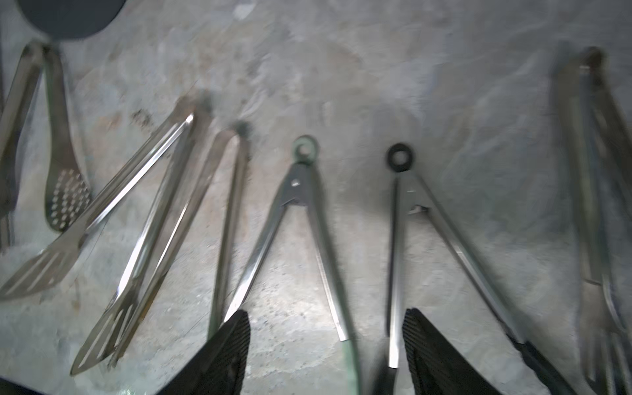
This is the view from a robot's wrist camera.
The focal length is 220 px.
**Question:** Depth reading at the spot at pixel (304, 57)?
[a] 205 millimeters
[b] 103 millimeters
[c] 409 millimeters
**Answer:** a

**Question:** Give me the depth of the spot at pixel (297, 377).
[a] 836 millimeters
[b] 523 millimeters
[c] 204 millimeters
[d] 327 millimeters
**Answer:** c

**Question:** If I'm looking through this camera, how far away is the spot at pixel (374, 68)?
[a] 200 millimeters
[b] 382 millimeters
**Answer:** a

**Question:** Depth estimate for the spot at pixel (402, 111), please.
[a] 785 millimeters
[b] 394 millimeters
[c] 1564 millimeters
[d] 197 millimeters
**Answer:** d

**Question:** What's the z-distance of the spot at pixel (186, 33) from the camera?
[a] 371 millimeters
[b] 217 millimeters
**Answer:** b

